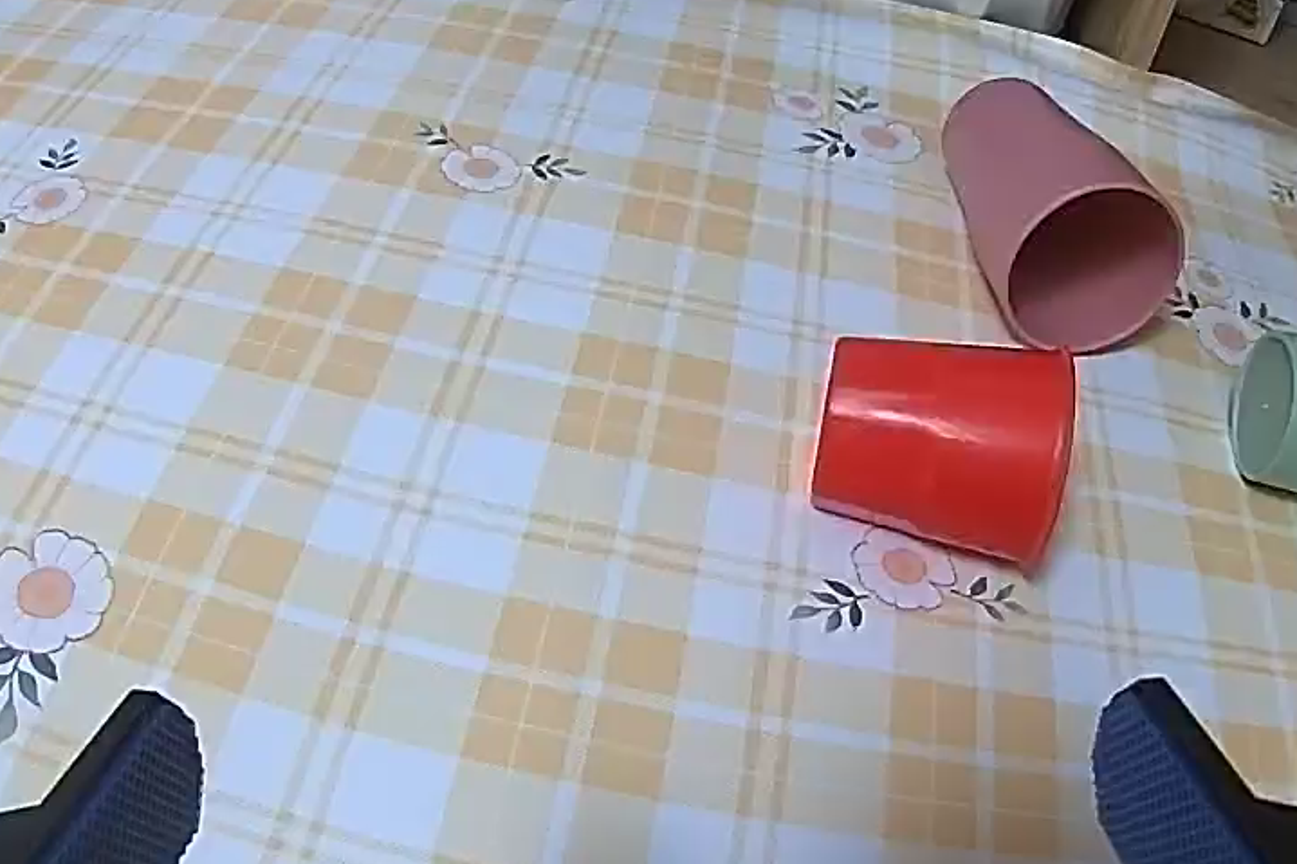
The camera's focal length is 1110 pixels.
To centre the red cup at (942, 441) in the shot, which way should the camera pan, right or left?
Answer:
Right
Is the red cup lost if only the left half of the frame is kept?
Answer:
Yes
